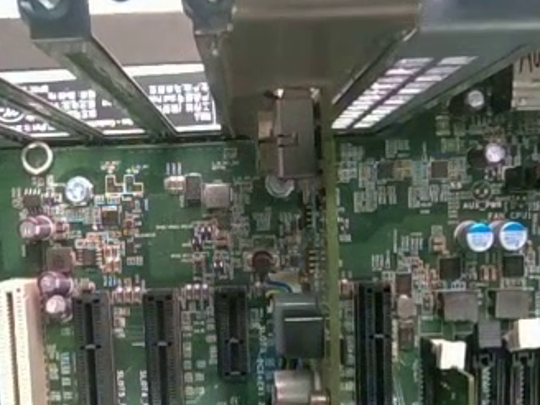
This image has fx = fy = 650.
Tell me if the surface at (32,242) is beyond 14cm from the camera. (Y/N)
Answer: Y
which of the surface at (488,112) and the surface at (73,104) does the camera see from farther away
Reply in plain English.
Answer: Checking the surface at (488,112) against the surface at (73,104), the farther from the camera turns out to be the surface at (488,112).
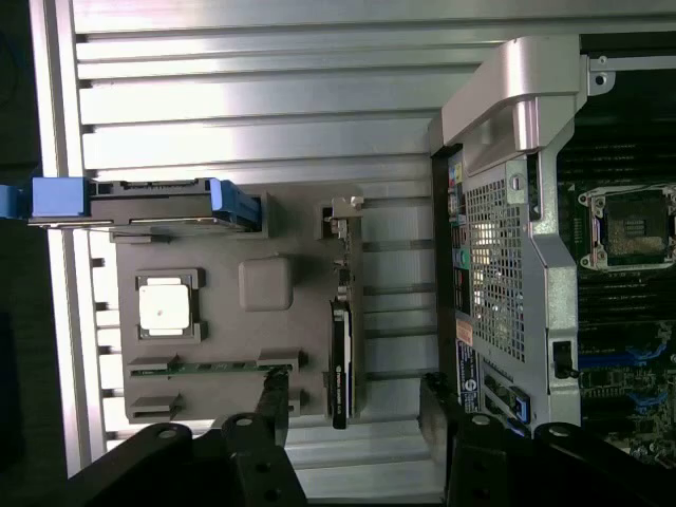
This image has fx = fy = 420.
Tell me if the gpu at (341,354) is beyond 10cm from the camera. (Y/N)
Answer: Y
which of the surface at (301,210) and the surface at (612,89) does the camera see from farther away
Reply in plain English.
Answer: Checking the surface at (301,210) against the surface at (612,89), the farther from the camera turns out to be the surface at (301,210).
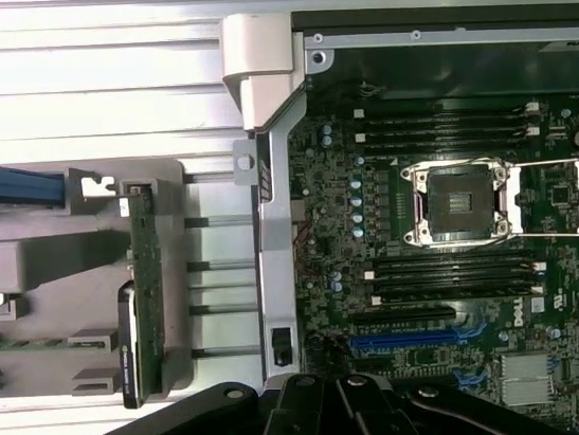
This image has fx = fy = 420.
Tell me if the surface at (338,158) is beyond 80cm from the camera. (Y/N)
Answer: N
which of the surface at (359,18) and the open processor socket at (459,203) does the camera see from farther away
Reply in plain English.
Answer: Checking the surface at (359,18) against the open processor socket at (459,203), the farther from the camera turns out to be the open processor socket at (459,203).
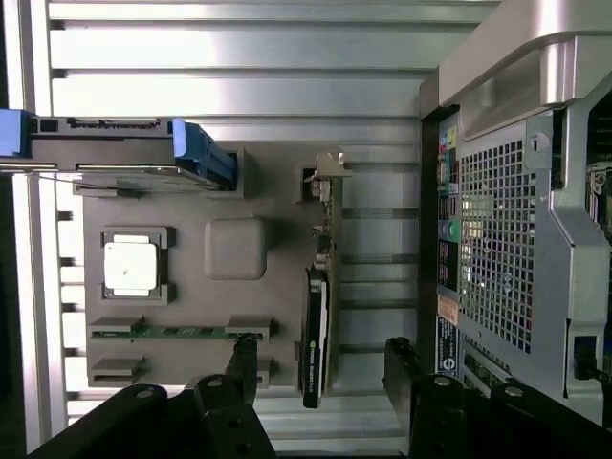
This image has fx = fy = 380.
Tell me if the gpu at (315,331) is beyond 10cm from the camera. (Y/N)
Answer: Y
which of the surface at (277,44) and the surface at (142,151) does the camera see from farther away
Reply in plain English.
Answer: Checking the surface at (277,44) against the surface at (142,151), the farther from the camera turns out to be the surface at (277,44).
